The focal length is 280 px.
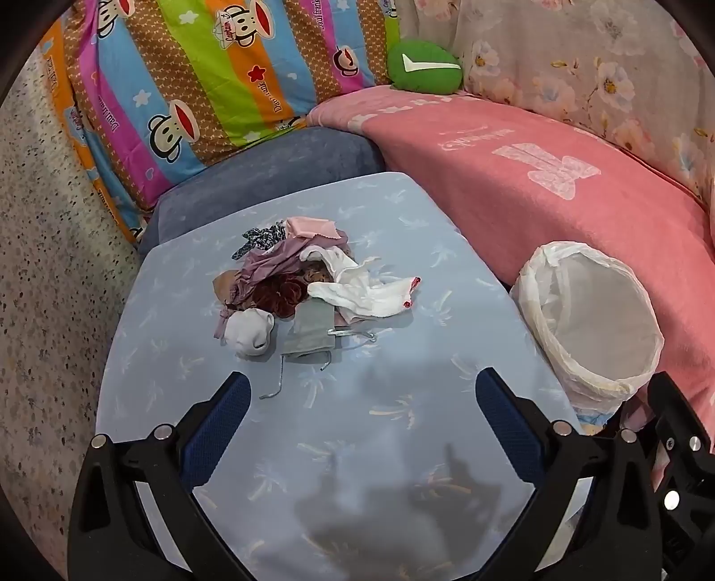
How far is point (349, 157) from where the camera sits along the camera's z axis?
0.772 metres

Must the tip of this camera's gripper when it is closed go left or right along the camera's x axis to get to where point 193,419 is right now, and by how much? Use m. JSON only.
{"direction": "left", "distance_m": 0.056}

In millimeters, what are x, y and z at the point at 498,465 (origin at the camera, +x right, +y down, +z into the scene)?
(128, 164, 200)

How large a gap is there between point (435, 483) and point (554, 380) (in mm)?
170

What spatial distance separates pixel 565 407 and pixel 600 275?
26.3 cm

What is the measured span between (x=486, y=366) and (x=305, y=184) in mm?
677

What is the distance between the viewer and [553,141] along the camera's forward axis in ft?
1.828

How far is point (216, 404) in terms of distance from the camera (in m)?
0.081

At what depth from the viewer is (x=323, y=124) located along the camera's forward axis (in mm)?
932

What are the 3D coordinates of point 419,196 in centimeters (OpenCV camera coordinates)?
(10.7, -18.2, 49.4)

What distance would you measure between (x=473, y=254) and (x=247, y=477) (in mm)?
409

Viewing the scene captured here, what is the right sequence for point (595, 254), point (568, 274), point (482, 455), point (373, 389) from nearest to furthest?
point (482, 455)
point (373, 389)
point (595, 254)
point (568, 274)

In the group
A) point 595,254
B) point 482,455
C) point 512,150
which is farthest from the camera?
point 512,150

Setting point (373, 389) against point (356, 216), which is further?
point (356, 216)

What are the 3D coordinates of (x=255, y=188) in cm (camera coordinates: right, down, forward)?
(-29.4, -28.4, 67.3)

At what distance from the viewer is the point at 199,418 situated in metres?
0.072

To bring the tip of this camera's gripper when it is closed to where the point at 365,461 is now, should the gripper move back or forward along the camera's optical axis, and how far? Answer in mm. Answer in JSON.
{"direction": "forward", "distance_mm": 96}

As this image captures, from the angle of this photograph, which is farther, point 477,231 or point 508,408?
point 477,231

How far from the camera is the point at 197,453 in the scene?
63 millimetres

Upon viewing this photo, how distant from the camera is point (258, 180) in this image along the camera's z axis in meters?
0.685

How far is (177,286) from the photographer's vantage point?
432 millimetres

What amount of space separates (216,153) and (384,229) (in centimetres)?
81.7

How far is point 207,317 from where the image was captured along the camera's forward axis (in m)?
0.371

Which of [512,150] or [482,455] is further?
[512,150]

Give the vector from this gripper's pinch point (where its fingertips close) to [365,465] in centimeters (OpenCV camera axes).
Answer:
(0.2, 12.9, 9.3)

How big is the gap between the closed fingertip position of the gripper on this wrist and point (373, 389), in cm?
15.9

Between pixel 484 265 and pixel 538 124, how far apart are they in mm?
735
